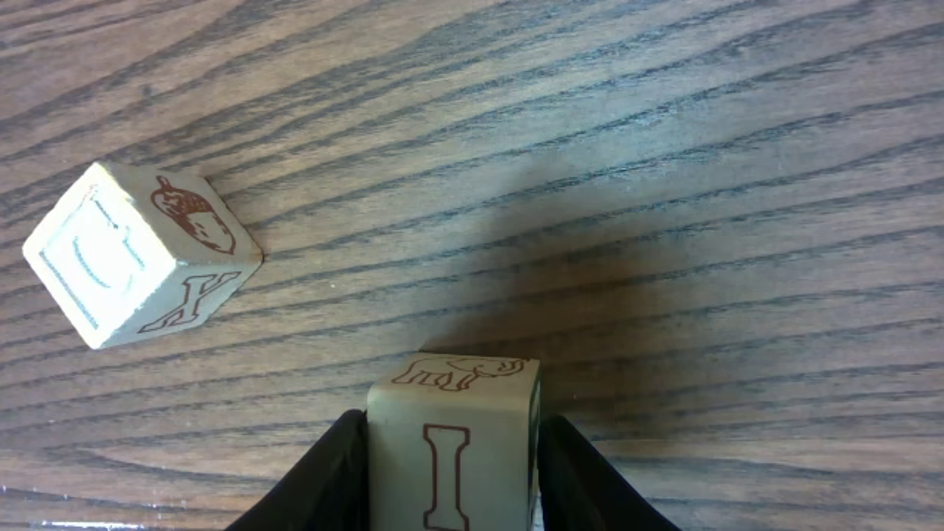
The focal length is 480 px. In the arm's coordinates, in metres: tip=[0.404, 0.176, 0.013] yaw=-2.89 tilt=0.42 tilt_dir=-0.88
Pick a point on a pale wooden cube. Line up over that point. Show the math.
Pale wooden cube: at (142, 252)
Spot straight below the gripper: (466, 439)
Gap right in the image ≈ -0.066 m
Gap up in the image ≈ 0.037 m
Image right, in the arm's axes = (cos(yaw), sin(yaw)) = (cos(-2.89), sin(-2.89)) = (-0.969, -0.249)
Image up, in the arm's axes = (-sin(yaw), cos(yaw)) = (0.249, -0.969)
Move = gap right * image right + gap up * image up = -0.066 * (-0.969, -0.249) + 0.037 * (0.249, -0.969) = (0.073, -0.019) m
Target = tip + move = (0.404, 0.176) + (0.073, -0.019) = (0.477, 0.157) m
Distance to move = sqrt(0.073^2 + (-0.019)^2) = 0.075 m
Already lined up (within 0.02 m)? 0.075 >= 0.02, so no
